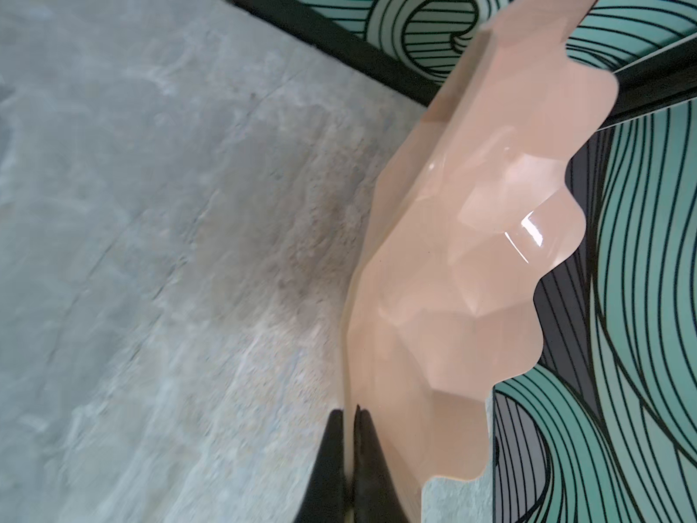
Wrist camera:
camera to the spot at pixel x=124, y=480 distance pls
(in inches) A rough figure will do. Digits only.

5

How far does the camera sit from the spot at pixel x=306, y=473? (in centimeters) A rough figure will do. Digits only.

17

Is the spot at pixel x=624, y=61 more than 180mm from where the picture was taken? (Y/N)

Y

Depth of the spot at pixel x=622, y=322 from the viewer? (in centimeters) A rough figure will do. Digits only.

26

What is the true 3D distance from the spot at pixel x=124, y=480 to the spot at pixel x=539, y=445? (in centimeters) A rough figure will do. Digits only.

35

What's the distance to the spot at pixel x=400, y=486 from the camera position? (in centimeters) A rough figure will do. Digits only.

10

